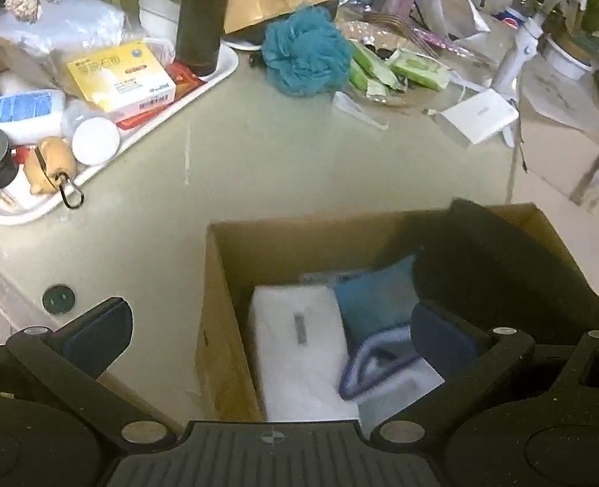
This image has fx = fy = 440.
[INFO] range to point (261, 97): 57.6 cm
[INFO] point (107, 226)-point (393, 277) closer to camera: point (393, 277)
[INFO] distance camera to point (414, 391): 20.2 cm
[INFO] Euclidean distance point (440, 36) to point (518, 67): 22.0 cm
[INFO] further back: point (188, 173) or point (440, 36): point (440, 36)
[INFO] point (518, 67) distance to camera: 66.0 cm
